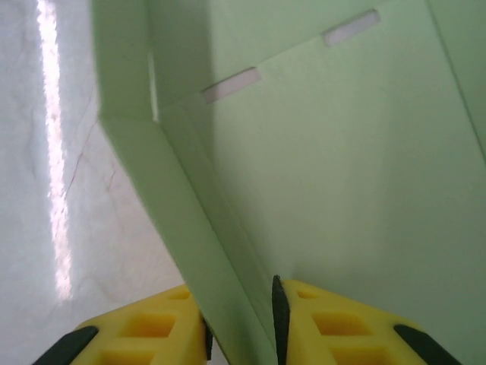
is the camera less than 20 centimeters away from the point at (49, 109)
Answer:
Yes.
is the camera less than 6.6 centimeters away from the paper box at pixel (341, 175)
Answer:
No.
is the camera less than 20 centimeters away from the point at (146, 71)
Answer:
Yes.
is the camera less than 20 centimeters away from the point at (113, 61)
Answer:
Yes.
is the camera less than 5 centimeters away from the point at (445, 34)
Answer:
No.
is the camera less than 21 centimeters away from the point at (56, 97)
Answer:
Yes.
